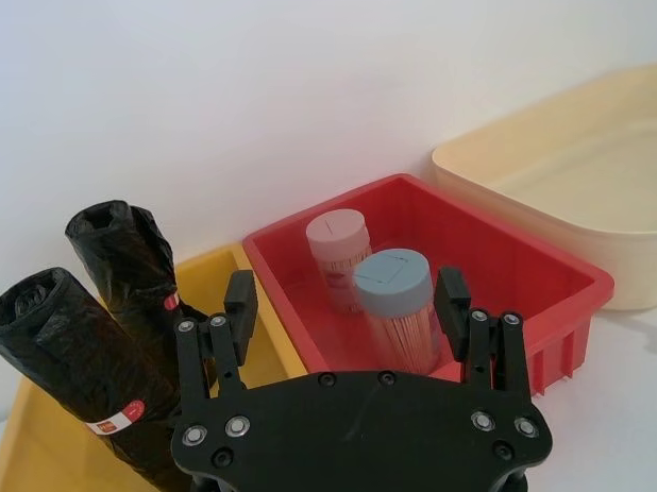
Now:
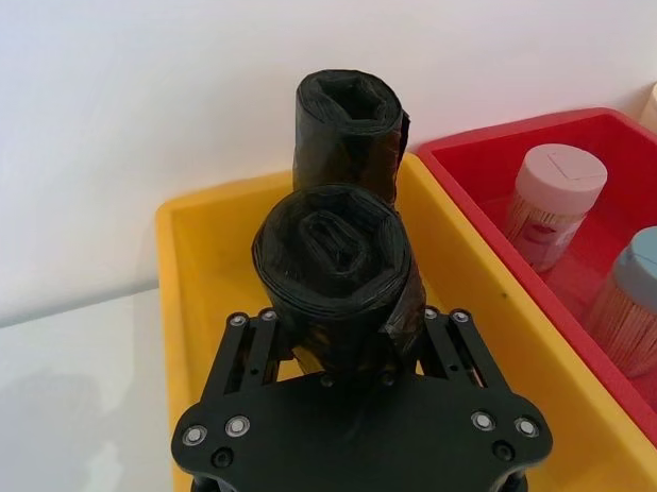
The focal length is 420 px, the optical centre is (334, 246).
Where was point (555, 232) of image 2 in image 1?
[345, 275]
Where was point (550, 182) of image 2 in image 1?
[320, 239]
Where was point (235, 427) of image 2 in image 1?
on the gripper
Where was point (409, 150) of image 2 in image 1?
[239, 242]
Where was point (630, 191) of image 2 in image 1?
[431, 231]
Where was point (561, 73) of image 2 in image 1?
[344, 159]
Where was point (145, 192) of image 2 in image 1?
hidden
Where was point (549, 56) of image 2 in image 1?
[324, 151]
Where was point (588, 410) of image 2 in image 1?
hidden
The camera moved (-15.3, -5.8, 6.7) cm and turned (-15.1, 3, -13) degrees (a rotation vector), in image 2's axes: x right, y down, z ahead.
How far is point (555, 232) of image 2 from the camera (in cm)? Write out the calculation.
Same point in image 1: (345, 275)
Lens distortion: small
Without the rotation = (345, 275) rotated by (15.1, -3, 13) degrees = (329, 163)
Shift in x = 329 − 555 = -226 px
Pixels from centre = 329 − 334 = -5 px
Depth = (focal length × move right − pixels from centre × move ahead) ÷ shift = (420 × (-15.3) − (-5) × 6.7) ÷ (-226) = (-6426 − (-33.5)) ÷ (-226) = -6392.5 ÷ (-226) = 28.3 cm
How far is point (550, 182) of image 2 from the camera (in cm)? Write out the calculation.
Same point in image 1: (320, 239)
Lens distortion: small
Without the rotation = (320, 239) rotated by (15.1, -3, 13) degrees = (312, 120)
Shift in x = 312 − 550 = -238 px
Pixels from centre = 312 − 334 = -22 px
Depth = (focal length × move right − pixels from centre × move ahead) ÷ shift = (420 × (-15.3) − (-22) × 6.7) ÷ (-238) = (-6426 − (-147.4)) ÷ (-238) = -6278.6 ÷ (-238) = 26.4 cm
